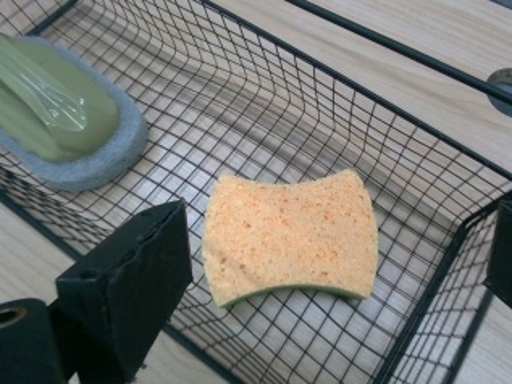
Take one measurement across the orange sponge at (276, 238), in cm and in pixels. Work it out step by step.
Physical span ≈ 9.9 cm
Endpoints: (202, 242), (376, 235)
Span in the image = √((376 - 202)² + (242 - 235)²) = 174 px
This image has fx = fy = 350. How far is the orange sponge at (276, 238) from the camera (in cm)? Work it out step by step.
Depth = focal length · physical span / span in the image = 350 · 9.9 / 174 = 19.9 cm
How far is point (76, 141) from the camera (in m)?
0.214
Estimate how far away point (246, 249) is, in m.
0.196
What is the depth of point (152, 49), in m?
0.283
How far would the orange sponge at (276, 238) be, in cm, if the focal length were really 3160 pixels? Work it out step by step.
Depth = focal length · physical span / span in the image = 3160 · 9.9 / 174 = 179.8 cm
